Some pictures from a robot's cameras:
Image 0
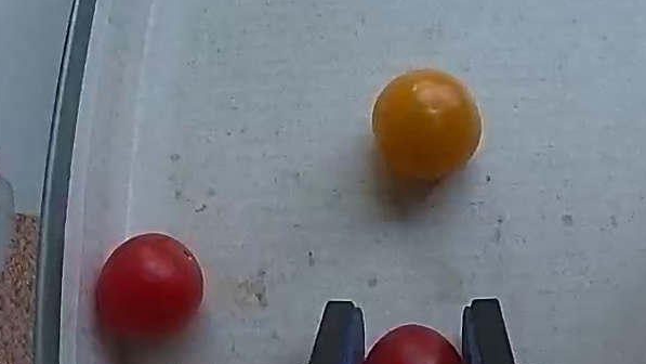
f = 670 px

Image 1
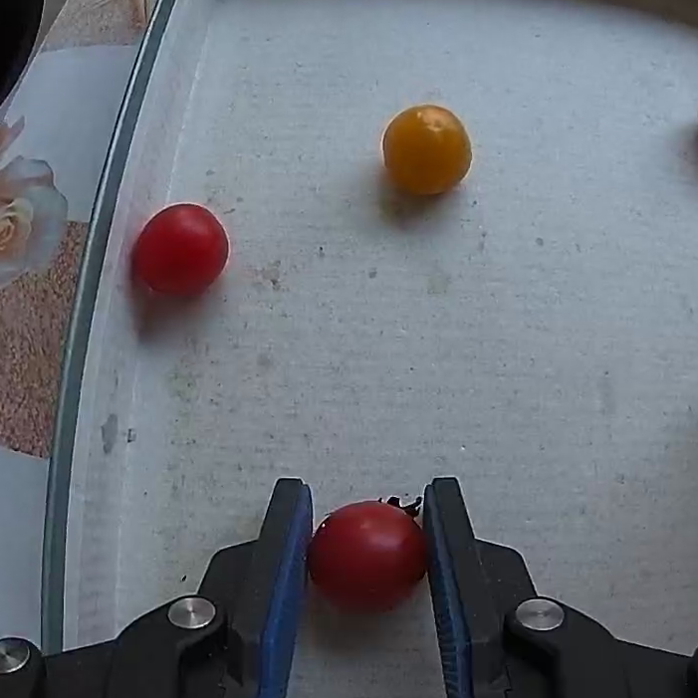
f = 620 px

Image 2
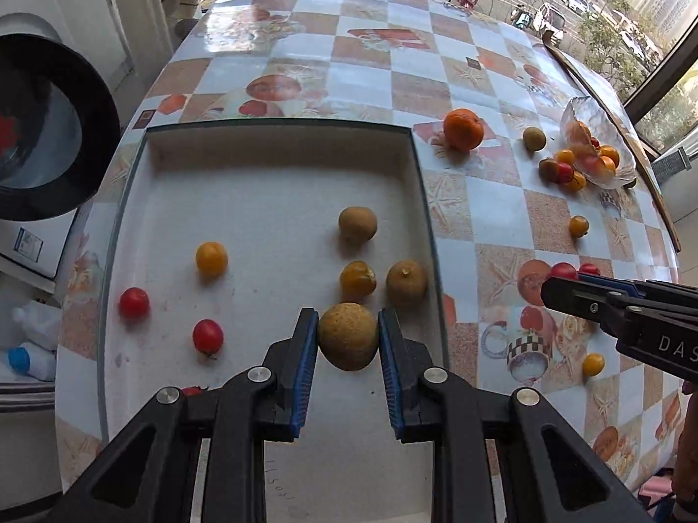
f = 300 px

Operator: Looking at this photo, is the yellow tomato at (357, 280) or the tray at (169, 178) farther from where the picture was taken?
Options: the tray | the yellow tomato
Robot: the tray
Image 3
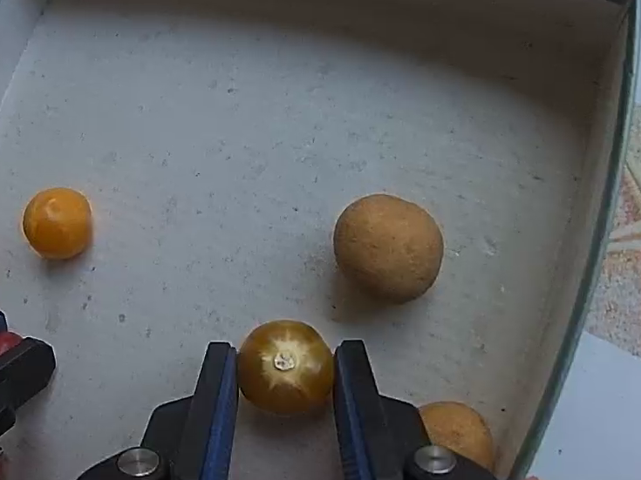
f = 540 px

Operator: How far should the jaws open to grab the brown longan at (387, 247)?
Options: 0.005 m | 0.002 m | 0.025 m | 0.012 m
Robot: 0.025 m
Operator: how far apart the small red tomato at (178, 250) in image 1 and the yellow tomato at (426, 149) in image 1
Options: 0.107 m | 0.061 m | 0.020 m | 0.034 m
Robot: 0.061 m
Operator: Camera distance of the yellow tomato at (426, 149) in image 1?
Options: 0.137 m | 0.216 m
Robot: 0.137 m
